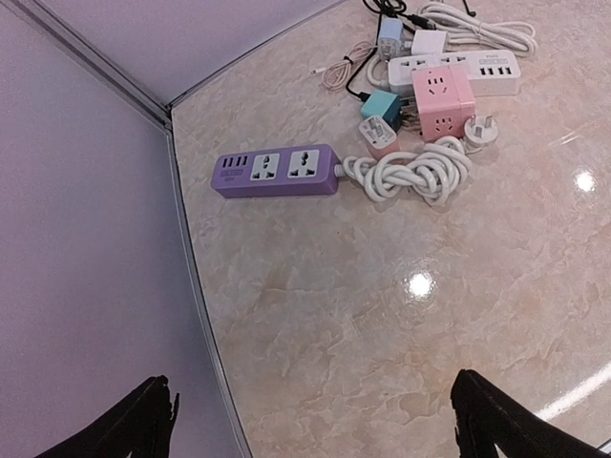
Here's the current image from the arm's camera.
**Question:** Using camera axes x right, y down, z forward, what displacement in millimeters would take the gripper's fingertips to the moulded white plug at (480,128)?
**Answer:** [164, -147, 187]

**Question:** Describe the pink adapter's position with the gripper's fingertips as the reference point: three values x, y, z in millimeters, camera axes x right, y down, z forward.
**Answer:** [134, -192, 204]

